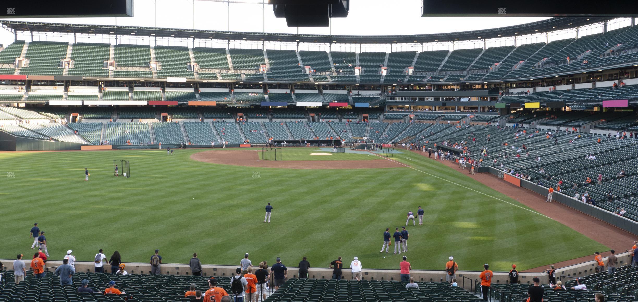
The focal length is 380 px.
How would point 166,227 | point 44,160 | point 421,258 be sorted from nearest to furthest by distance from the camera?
point 421,258
point 166,227
point 44,160

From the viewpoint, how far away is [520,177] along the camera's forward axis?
1654 inches

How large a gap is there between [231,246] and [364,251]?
740 cm

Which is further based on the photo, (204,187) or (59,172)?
(59,172)

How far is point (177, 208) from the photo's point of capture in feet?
94.2

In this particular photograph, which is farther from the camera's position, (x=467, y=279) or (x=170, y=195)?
(x=170, y=195)

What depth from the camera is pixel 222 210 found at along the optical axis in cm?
2834

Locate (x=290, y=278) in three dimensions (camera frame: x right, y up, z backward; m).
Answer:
(-1.28, -5.79, -17.41)

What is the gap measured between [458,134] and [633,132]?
32.0 m

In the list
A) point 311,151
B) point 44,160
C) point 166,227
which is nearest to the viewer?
point 166,227

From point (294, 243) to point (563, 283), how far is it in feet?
43.9

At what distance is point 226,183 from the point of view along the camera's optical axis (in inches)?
1526

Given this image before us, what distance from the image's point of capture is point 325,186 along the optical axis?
37.6 metres

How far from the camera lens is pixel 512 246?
72.9 ft

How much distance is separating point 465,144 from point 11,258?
62.9 m

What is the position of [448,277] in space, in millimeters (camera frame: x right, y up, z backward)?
(5764, -5625, -17000)

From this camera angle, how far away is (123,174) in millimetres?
42250

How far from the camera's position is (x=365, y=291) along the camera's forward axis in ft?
42.6

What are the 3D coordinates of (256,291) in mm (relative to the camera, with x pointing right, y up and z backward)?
(-2338, -5267, -14297)

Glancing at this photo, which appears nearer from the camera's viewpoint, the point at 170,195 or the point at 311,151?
the point at 170,195

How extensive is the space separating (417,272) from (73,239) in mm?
19110

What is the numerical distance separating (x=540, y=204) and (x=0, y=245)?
128ft

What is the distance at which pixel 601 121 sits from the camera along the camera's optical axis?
173 ft
